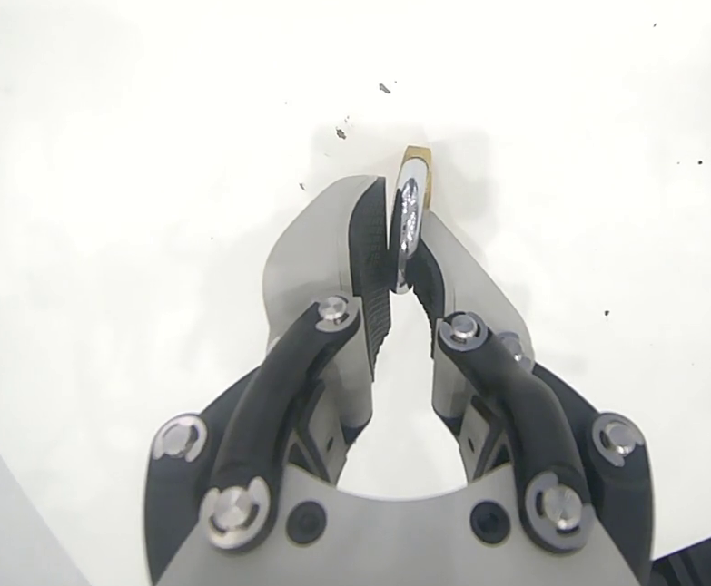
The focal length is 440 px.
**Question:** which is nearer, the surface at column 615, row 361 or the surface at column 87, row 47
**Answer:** surface at column 87, row 47

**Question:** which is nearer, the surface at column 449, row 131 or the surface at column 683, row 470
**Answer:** surface at column 449, row 131

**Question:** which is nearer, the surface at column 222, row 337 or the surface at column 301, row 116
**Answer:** surface at column 301, row 116

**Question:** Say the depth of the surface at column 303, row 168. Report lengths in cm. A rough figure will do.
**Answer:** 17

